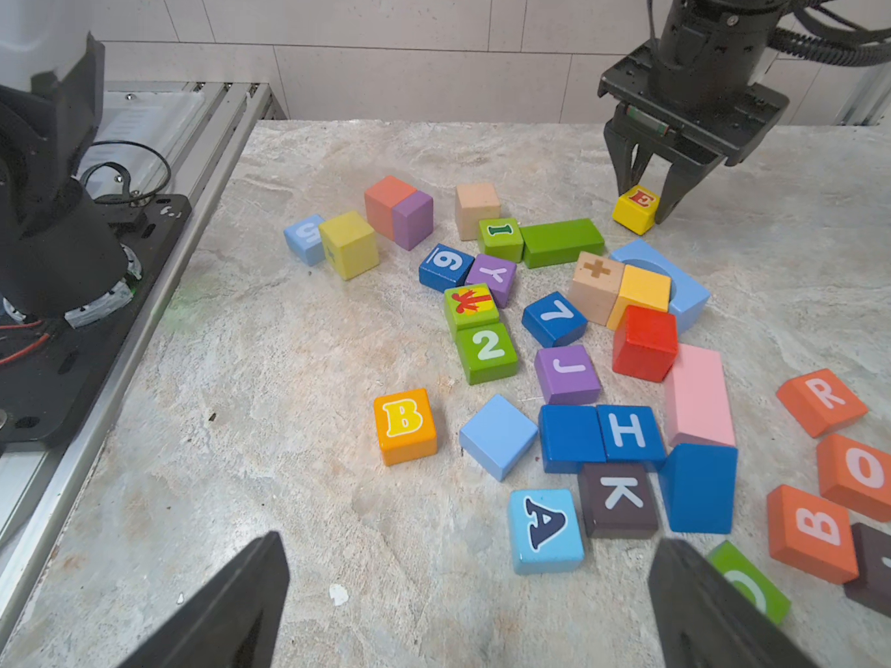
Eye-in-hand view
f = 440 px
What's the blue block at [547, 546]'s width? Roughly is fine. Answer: 3 centimeters.
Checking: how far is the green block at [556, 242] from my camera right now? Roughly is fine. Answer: 33 centimeters.
